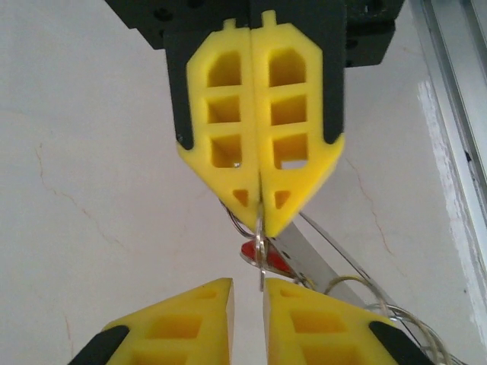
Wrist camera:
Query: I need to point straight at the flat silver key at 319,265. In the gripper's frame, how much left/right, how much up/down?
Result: Right: 66 millimetres, down: 114 millimetres.
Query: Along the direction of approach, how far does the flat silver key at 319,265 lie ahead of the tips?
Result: About 143 millimetres.
